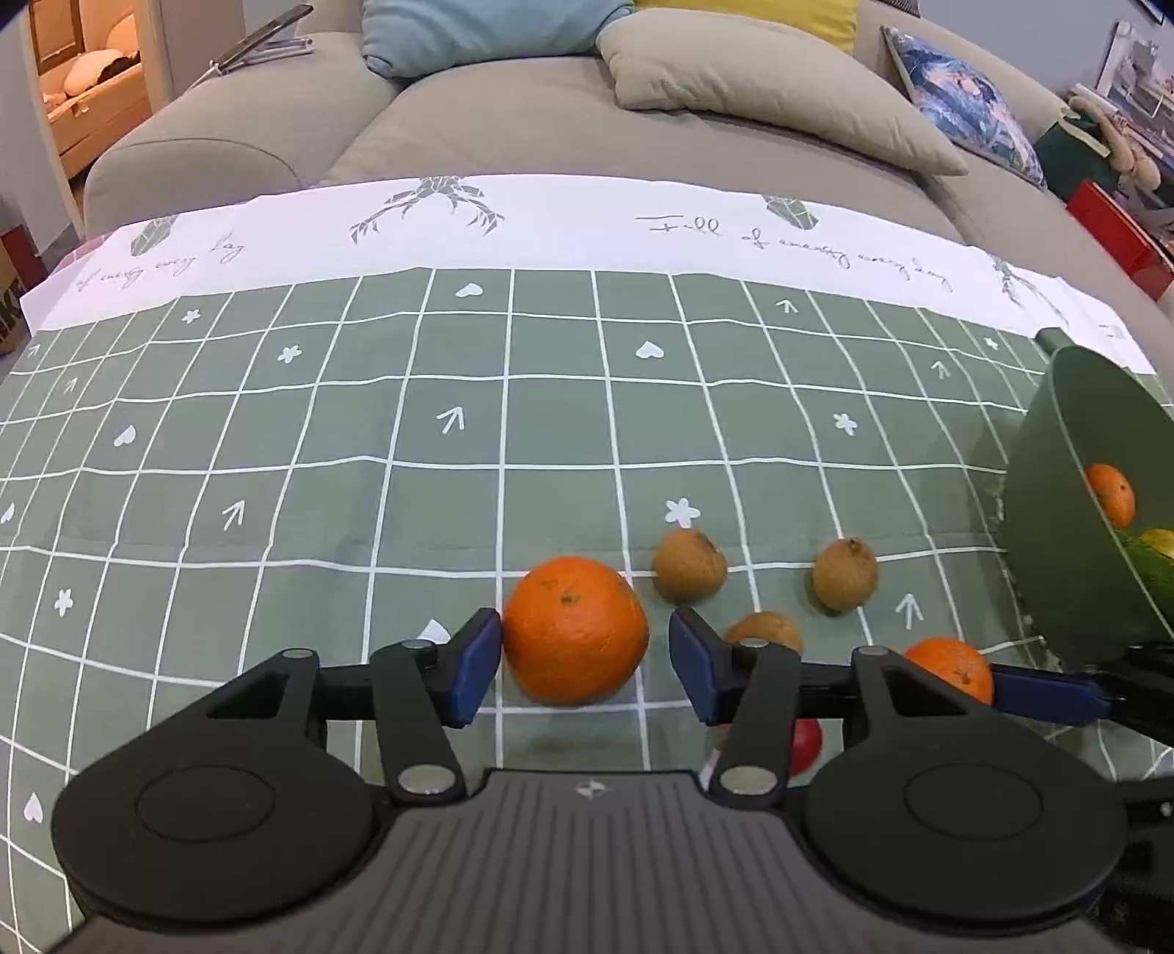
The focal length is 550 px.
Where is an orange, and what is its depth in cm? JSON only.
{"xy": [574, 630], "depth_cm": 13.8}
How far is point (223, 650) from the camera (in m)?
0.164
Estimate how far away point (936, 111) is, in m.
0.642
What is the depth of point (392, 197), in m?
0.361
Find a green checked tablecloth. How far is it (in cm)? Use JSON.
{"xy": [367, 412], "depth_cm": 23.4}
